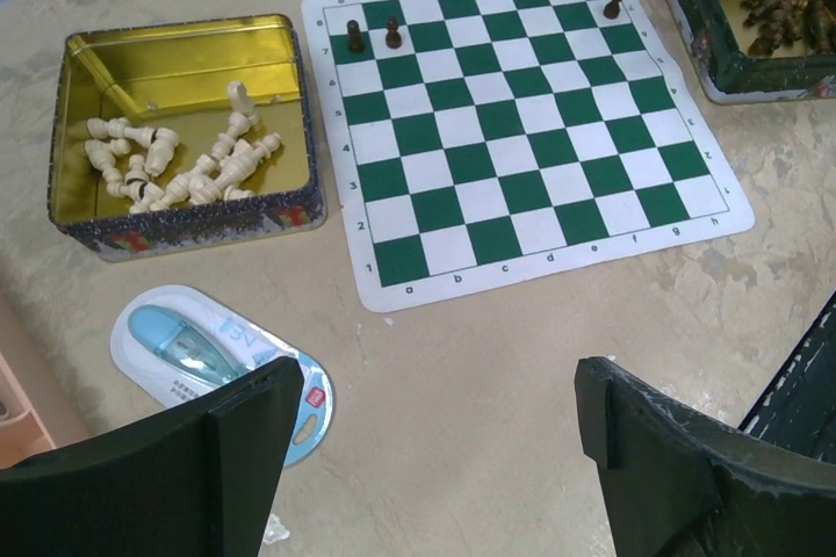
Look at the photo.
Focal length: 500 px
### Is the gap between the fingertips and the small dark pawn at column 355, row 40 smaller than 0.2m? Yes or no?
No

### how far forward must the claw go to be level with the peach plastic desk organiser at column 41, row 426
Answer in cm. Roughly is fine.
5

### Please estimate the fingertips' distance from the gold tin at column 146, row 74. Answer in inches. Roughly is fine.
17

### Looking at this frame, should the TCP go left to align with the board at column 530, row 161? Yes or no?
No

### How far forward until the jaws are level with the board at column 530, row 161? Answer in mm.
281

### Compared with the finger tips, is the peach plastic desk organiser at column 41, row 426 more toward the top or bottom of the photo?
Bottom

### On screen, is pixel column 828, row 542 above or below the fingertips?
Below

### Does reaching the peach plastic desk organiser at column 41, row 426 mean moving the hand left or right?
left

